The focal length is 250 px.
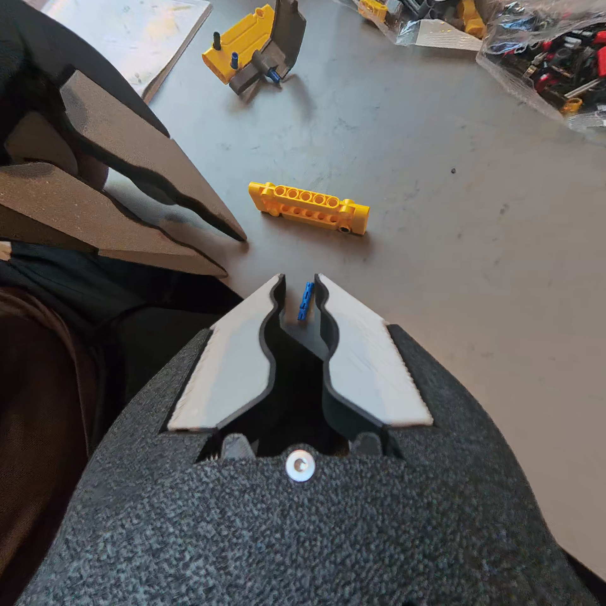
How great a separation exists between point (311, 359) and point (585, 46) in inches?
9.88

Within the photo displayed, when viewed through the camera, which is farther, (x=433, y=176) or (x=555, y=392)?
(x=433, y=176)

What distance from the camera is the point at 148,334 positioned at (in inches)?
10.98

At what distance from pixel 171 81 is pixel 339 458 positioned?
11.77 inches

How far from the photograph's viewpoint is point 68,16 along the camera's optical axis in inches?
9.74

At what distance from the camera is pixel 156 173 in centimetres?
13.0

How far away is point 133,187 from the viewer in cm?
19.5

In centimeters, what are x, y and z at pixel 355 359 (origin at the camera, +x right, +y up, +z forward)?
(1.7, -1.8, 8.2)

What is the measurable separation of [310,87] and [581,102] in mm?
171

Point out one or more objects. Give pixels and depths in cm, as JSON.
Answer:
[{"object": "small blue pin", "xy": [305, 301], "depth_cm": 15.2}, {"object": "yellow holed beam", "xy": [308, 208], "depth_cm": 15.0}, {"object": "grey bench", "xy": [459, 295], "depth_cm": 14.3}]

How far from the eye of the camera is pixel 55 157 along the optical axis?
0.391 feet

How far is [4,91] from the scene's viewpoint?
0.100 metres

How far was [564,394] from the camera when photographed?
0.410 ft

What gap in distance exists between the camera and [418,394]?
0.233 ft

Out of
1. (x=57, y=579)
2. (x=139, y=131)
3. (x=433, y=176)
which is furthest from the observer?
(x=433, y=176)

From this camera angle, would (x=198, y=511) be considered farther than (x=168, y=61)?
No

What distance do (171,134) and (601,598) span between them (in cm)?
36.7

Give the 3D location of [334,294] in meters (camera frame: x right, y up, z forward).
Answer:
(0.014, 0.004, 0.116)
